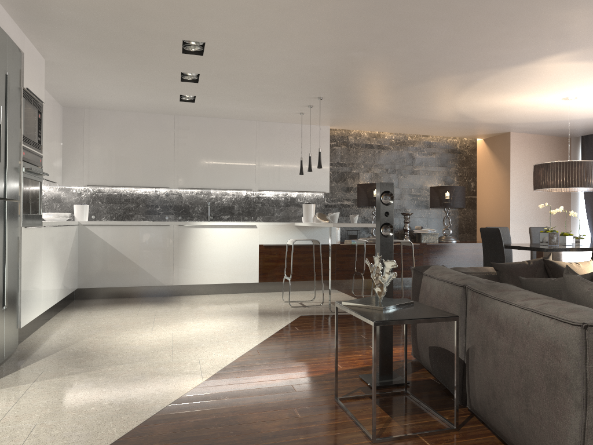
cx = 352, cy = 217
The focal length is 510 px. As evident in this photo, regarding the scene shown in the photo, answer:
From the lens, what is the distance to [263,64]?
4.82 m

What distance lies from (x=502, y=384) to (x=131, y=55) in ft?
13.7

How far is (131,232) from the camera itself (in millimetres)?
6646

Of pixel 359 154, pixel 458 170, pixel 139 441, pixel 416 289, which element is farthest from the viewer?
pixel 458 170

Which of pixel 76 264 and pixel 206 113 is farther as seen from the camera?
pixel 206 113

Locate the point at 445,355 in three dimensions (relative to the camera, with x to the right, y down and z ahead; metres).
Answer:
(0.54, 0.80, 2.97)

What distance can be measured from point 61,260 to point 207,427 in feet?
12.7

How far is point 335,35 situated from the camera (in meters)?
4.06

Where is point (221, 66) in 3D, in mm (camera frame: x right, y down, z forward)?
(-1256, -1449, 4887)

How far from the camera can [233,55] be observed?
4559 mm

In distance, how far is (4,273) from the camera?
367cm

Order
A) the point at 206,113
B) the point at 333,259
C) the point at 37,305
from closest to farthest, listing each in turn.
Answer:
1. the point at 37,305
2. the point at 206,113
3. the point at 333,259

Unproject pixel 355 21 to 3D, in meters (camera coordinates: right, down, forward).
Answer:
(0.02, -1.45, 3.76)

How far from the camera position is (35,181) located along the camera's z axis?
4467 mm

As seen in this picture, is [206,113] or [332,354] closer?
[332,354]

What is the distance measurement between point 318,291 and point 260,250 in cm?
103

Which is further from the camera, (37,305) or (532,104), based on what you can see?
(532,104)

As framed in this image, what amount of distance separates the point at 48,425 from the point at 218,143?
5285mm

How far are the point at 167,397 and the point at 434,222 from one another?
21.5ft

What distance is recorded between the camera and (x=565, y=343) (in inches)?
71.7

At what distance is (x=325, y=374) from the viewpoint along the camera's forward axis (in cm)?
341

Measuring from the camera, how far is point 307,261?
24.4ft

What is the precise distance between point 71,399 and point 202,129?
4.99 m
